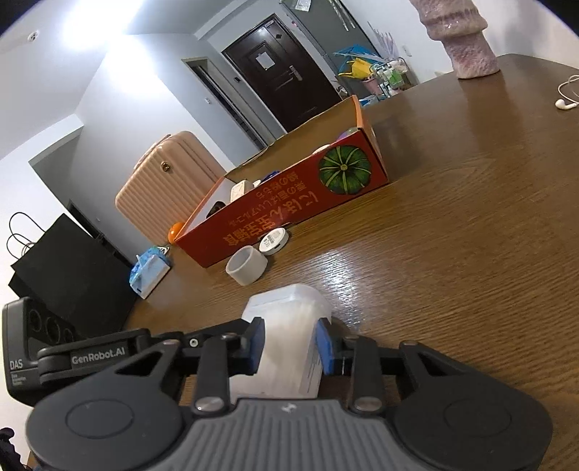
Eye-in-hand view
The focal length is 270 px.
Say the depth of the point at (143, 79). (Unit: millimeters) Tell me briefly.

It's roughly 2155 millimetres from the lens.

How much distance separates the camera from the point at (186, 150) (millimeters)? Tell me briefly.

Roughly 613 millimetres from the viewpoint.

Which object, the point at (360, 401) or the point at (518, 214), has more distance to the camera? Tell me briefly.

The point at (518, 214) is the more distant one.

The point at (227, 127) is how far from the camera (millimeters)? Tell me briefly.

Looks like 3054 millimetres.

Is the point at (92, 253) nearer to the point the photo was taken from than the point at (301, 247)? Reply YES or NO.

NO

